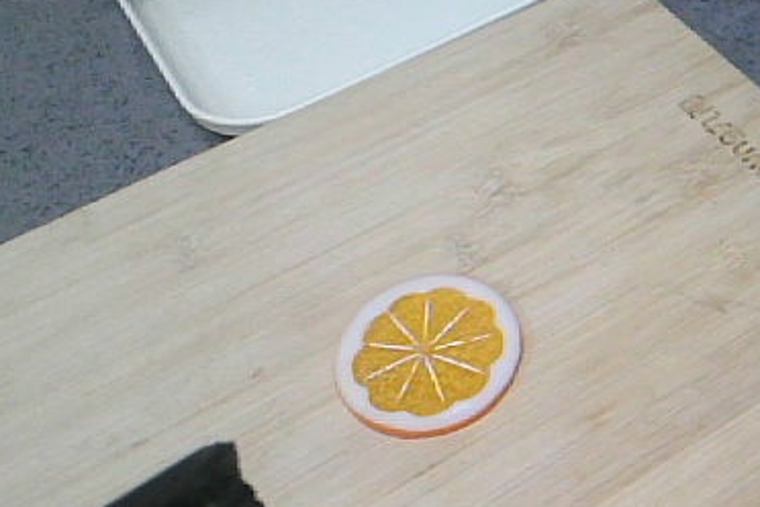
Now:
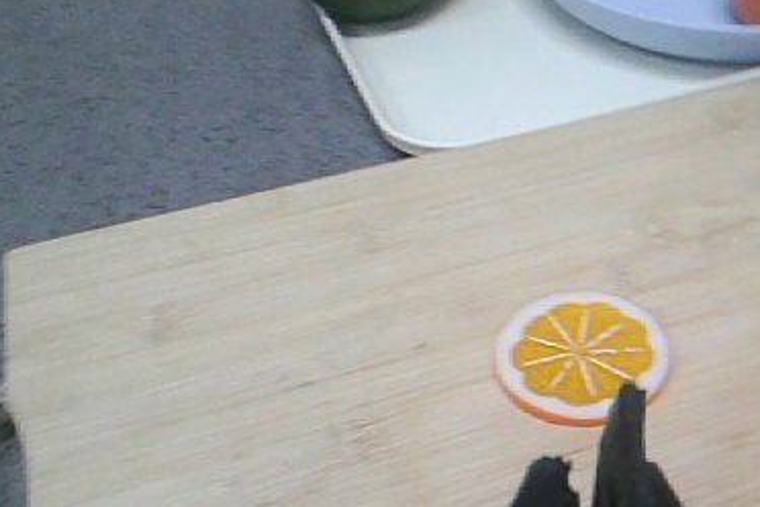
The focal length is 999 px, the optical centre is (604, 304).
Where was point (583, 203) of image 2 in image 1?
[414, 166]
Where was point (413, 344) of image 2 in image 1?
[249, 371]
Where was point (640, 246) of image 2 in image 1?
[479, 207]
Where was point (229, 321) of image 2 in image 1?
[50, 381]
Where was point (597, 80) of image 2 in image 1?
[419, 4]
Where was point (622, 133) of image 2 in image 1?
[448, 72]
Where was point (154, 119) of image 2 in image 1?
out of view
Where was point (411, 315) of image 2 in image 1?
[244, 337]
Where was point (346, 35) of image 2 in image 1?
out of view
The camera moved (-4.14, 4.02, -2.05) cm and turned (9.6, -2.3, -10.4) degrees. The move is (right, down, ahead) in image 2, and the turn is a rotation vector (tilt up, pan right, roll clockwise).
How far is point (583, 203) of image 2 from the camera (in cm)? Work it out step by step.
In image 1: (414, 166)
Lens distortion: small
With the camera's turn undone = (414, 166) rotated by (-9.6, 2.3, 10.4) degrees = (470, 306)
Parallax in x = 470 - 583 = -113 px
Pixels from centre = 470 - 604 = -134 px
Depth = (focal length × move right - pixels from centre × move ahead) / parallax = (999 × (-4.14) - (-134) × (-2.05)) / (-113) = (-4135.86 - 274.7) / (-113) = -4410.56 / (-113) = 39.0 cm
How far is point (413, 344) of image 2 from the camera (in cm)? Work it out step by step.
In image 1: (249, 371)
Lens distortion: small
With the camera's turn undone = (249, 371) rotated by (-9.6, 2.3, 10.4) degrees = (265, 477)
Parallax in x = 265 - 413 = -148 px
Pixels from centre = 265 - 604 = -339 px
Depth = (focal length × move right - pixels from centre × move ahead) / parallax = (999 × (-4.14) - (-339) × (-2.05)) / (-148) = (-4135.86 - 694.95) / (-148) = -4830.81 / (-148) = 32.6 cm
